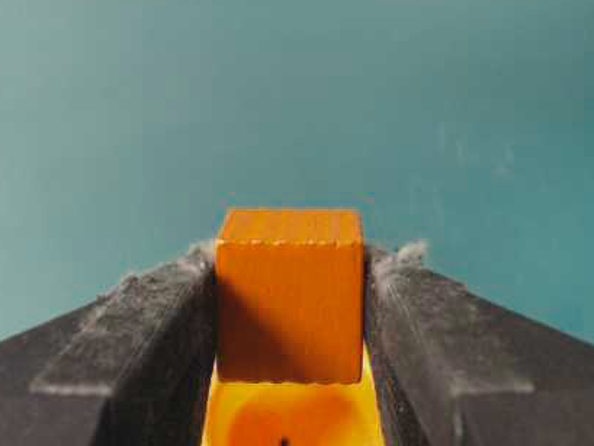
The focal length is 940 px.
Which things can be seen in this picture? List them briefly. Gripper fingers, orange block, yellow-orange object, teal surface
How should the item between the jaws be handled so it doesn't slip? Grip its opposite flat sides firmly
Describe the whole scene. Two dark, worn gripper fingers with fuzzy edges hold an orange block between them. A bright yellow-orange object shows just below the block. The background is a plain blue-green.
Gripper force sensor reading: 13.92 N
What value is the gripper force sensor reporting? The gripper force sensor is reporting 13.92 N.
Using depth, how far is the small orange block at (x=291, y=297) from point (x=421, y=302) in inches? 0.9 in
